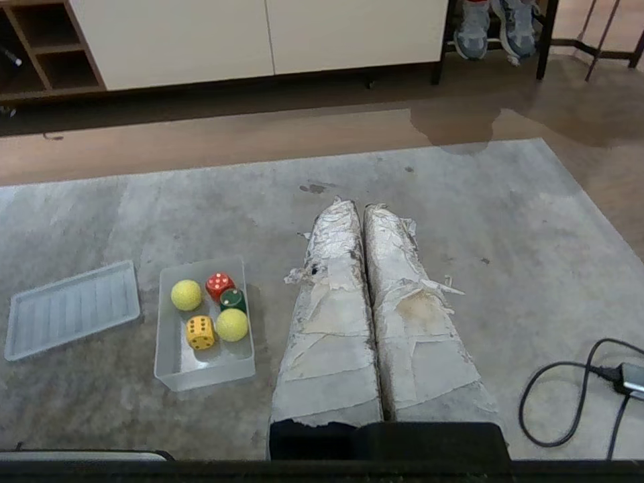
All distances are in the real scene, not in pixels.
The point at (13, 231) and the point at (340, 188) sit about 0.89 m from each other.
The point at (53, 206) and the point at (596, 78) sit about 1.91 m from each other.
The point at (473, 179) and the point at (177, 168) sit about 0.88 m from each other.
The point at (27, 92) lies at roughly 1.47 m from the camera.
